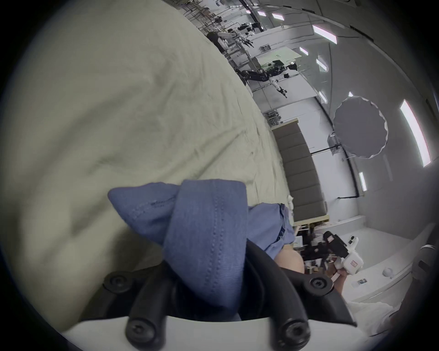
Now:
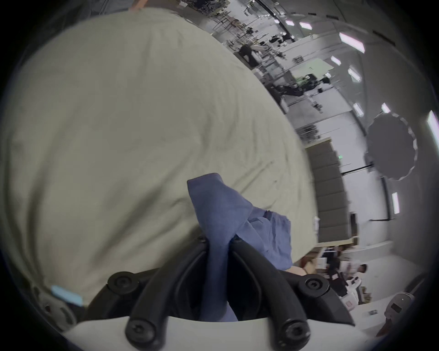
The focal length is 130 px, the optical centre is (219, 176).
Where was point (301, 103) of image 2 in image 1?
[265, 89]
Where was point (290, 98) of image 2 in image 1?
[254, 84]
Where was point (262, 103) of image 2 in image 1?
[229, 75]
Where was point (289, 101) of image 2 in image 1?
[253, 87]
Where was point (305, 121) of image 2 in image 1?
[269, 106]
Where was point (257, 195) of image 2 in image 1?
[236, 165]
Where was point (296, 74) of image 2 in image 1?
[262, 61]
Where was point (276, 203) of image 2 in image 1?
[256, 178]
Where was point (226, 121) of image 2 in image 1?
[190, 73]
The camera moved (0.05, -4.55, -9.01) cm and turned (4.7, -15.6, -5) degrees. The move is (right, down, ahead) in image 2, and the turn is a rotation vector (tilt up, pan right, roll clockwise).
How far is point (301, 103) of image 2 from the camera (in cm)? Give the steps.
Match in image 1: (265, 89)
Lens distortion: too large to triangulate
Depth by eye ≈ 271.4 cm
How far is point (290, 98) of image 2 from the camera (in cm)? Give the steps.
Match in image 1: (254, 84)
Lens distortion: too large to triangulate
Depth by eye ≈ 303.5 cm
